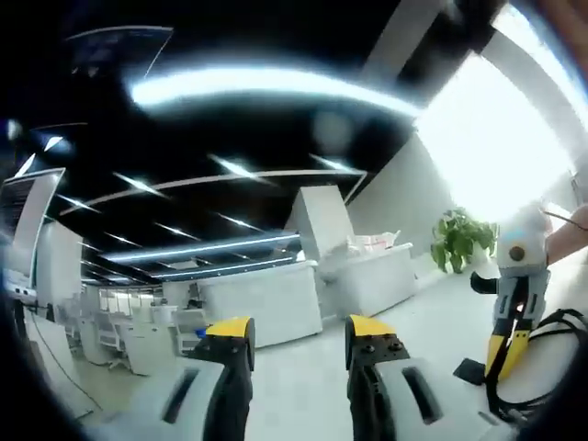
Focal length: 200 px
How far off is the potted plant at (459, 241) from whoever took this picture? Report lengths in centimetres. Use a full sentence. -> From the lens, the potted plant at (459, 241) is about 69.4 cm away.
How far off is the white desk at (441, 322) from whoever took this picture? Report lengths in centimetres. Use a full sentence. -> From the lens, the white desk at (441, 322) is about 30.8 cm away.
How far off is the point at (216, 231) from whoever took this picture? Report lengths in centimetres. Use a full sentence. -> From the lens, the point at (216, 231) is about 419.9 cm away.
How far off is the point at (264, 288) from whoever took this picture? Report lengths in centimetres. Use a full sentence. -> From the lens, the point at (264, 288) is about 61.2 cm away.
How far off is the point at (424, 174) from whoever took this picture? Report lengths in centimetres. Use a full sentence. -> From the lens, the point at (424, 174) is about 239.8 cm away.
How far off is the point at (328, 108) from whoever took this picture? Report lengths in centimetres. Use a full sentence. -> From the lens, the point at (328, 108) is about 215.4 cm away.
